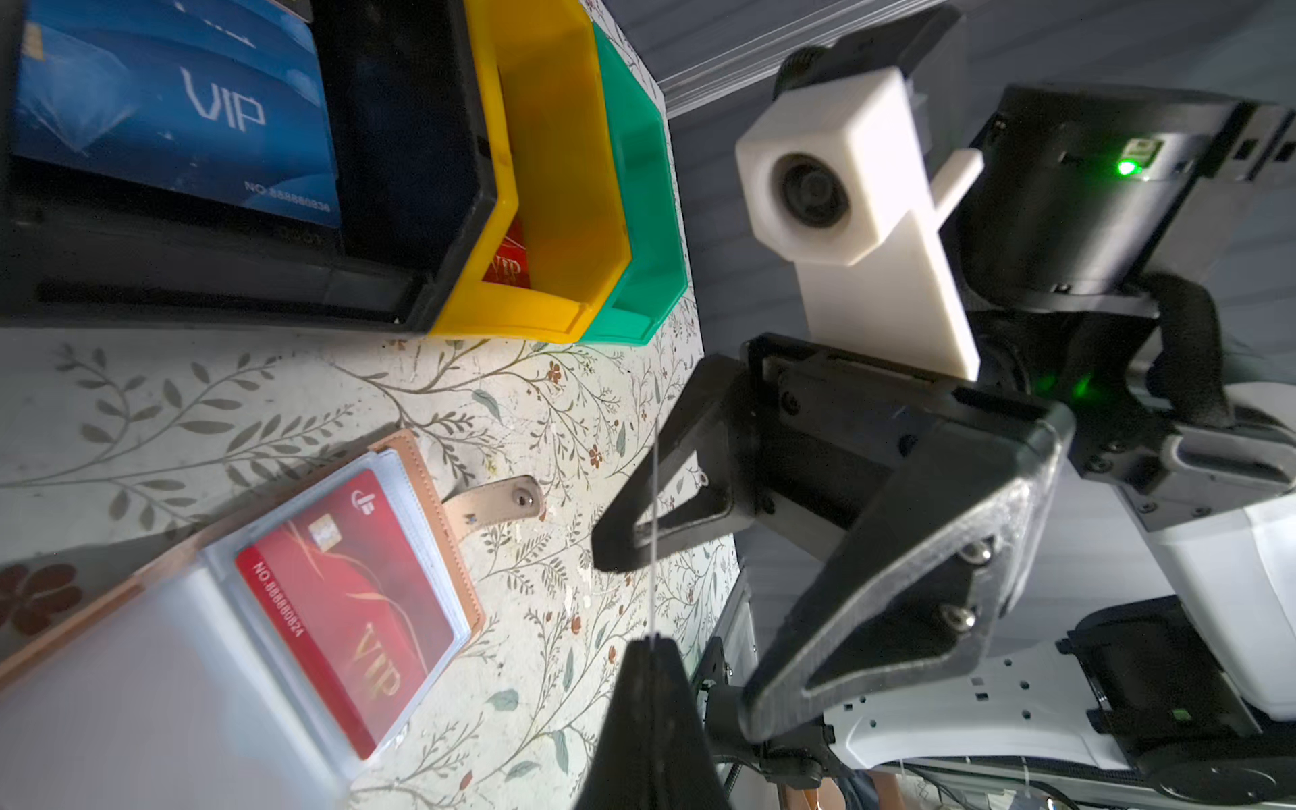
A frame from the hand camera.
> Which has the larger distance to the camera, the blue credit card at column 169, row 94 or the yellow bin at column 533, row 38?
yellow bin
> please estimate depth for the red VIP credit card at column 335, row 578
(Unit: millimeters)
163
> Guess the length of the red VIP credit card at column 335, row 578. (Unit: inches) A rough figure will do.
3
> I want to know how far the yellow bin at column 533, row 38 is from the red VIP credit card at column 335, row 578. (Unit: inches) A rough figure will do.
11
